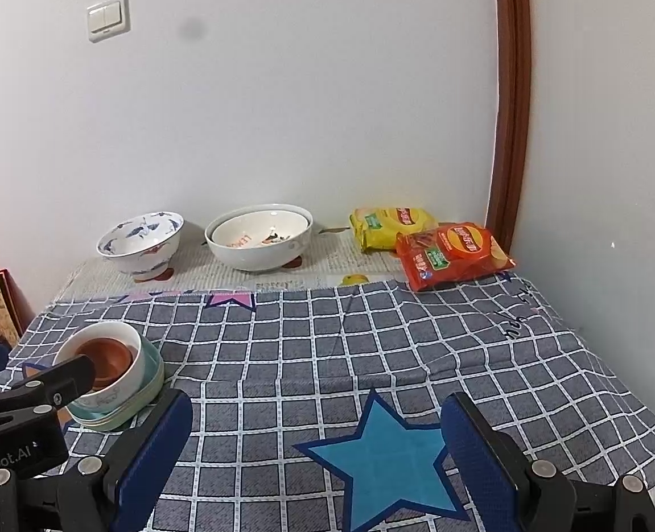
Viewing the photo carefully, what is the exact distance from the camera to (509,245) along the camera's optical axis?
77.0 cm

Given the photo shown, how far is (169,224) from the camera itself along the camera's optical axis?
665mm

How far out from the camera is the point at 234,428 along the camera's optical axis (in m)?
0.336

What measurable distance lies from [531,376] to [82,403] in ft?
1.738

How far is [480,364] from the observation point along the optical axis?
0.396m

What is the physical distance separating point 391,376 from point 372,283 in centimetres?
19.8

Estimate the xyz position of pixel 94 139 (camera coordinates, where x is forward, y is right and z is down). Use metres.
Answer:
(0.586, -0.484, -0.282)

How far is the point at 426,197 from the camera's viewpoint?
0.757 metres

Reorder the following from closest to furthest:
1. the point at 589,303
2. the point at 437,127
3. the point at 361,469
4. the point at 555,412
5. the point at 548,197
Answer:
the point at 361,469, the point at 555,412, the point at 589,303, the point at 548,197, the point at 437,127

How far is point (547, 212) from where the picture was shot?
621 millimetres

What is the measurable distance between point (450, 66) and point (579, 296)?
52.1cm

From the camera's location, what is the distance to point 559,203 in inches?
22.76

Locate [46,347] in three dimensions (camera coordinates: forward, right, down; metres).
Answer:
(0.419, -0.453, 0.119)

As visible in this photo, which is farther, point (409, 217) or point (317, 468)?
point (409, 217)

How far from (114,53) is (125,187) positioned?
29.7cm

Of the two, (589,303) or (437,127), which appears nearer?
(589,303)

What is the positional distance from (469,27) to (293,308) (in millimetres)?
676

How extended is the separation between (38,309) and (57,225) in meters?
0.290

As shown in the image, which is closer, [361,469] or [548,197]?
[361,469]

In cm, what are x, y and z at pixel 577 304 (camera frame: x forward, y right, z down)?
(54.6, 48.1, 6.1)

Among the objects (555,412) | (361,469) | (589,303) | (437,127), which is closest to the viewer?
(361,469)

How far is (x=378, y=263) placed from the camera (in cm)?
61.9

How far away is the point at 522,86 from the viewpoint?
0.589 m
